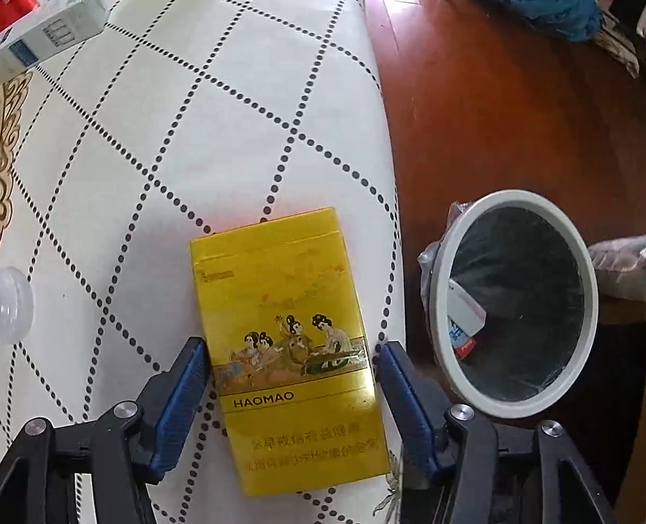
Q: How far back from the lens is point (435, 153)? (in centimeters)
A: Point (435, 153) appears at a camera distance of 60.5 cm.
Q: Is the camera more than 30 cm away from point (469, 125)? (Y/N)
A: Y.
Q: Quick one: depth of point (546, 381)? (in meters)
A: Point (546, 381) sits 0.304 m from the camera.
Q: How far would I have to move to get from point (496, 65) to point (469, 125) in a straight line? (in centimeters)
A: The direct distance between point (496, 65) and point (469, 125) works out to 27.0 cm.
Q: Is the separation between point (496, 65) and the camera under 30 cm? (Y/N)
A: N.
